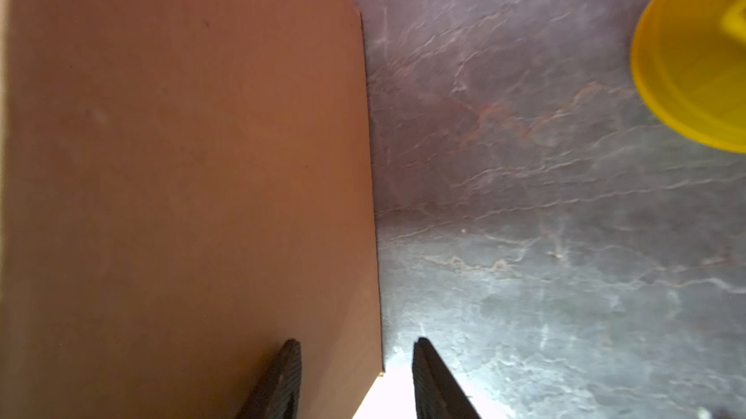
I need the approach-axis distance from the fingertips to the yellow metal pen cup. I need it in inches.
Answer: 2.4
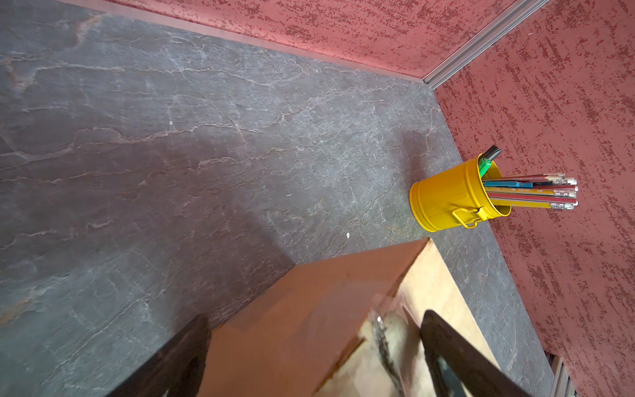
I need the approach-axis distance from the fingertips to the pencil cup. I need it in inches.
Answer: 9.5
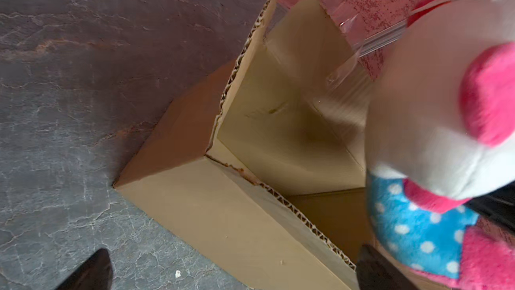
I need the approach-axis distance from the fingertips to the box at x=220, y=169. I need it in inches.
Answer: 2.7
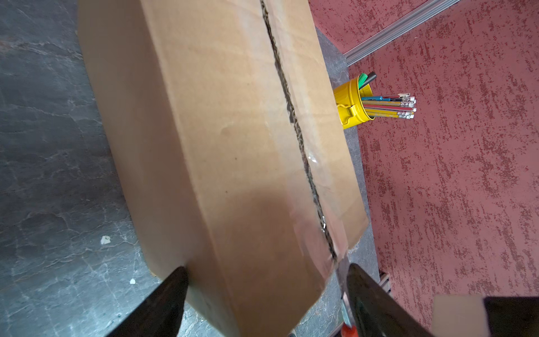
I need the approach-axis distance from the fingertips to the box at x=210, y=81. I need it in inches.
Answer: 1.0
